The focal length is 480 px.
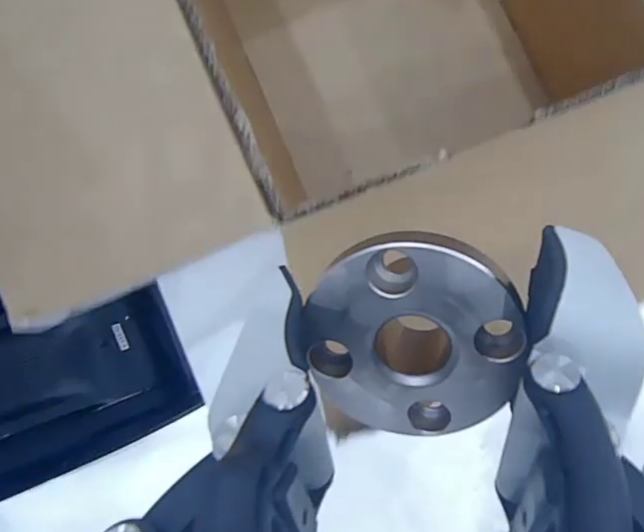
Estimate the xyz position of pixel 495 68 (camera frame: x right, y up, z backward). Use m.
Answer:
(0.141, 0.167, -0.387)

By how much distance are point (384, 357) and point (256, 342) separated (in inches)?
1.23

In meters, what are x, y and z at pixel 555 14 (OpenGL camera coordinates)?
(0.167, 0.187, -0.327)

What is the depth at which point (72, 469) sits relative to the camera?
0.66 m

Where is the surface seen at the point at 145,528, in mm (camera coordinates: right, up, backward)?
(-27, -40, -77)

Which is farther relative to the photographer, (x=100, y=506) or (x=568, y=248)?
(x=100, y=506)

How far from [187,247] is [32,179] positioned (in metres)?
0.07

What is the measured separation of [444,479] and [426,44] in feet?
1.18

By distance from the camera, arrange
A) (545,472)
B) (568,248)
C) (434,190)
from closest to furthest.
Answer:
1. (545,472)
2. (568,248)
3. (434,190)

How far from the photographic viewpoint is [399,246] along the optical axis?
0.11 meters

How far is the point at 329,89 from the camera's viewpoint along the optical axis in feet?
1.33

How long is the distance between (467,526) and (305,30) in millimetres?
429

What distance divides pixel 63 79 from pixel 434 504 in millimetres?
366

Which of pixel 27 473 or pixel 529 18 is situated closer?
pixel 529 18

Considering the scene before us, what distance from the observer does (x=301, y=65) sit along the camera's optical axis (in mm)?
412

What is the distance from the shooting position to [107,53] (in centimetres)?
24.9

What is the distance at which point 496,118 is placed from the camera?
1.256 ft

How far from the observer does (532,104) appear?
0.38 metres

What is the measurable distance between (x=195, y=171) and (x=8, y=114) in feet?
0.28

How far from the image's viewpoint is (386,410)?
12.3cm

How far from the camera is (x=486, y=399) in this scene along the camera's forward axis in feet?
0.37

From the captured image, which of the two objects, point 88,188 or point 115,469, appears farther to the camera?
point 115,469

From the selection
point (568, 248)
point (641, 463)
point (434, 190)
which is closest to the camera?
point (568, 248)
